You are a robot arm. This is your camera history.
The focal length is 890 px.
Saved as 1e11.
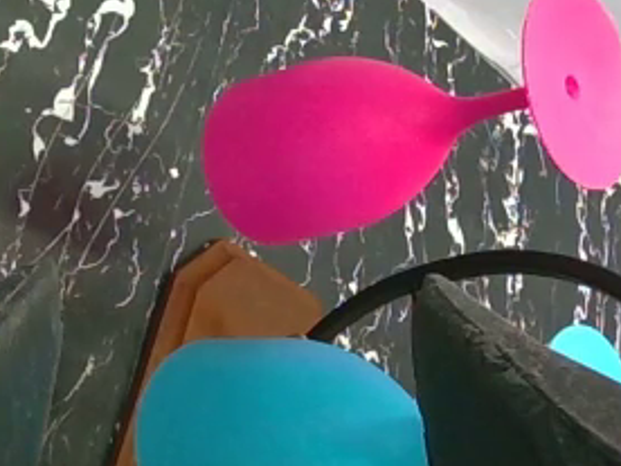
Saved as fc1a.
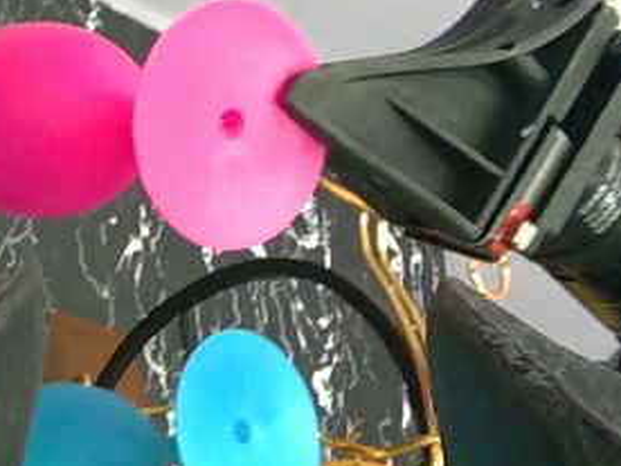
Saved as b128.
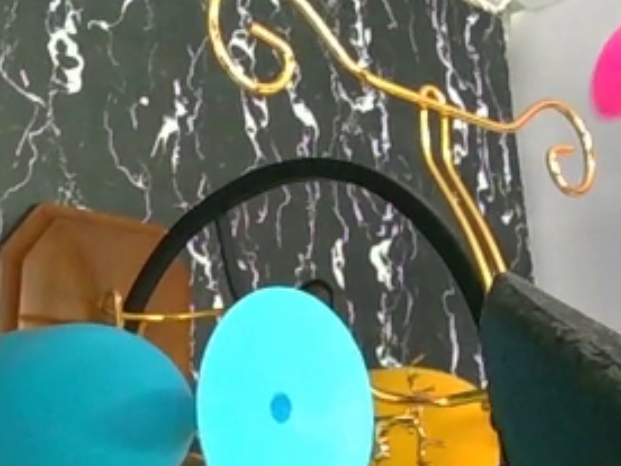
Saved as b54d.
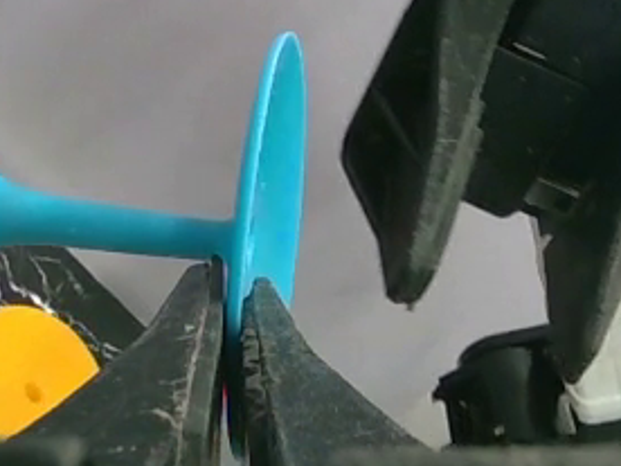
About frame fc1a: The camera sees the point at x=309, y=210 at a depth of 865mm.
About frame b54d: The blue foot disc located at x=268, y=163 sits 158mm from the camera.
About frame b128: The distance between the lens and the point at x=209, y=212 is 480mm.
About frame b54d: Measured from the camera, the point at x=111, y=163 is 842mm away.
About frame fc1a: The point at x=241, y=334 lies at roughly 337mm from the camera.
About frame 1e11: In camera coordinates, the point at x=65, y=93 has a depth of 463mm.
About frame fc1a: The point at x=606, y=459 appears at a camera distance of 79mm.
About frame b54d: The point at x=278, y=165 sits 165mm from the camera.
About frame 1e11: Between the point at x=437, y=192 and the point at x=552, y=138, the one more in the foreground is the point at x=552, y=138.
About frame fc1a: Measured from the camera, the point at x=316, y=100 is 272mm away.
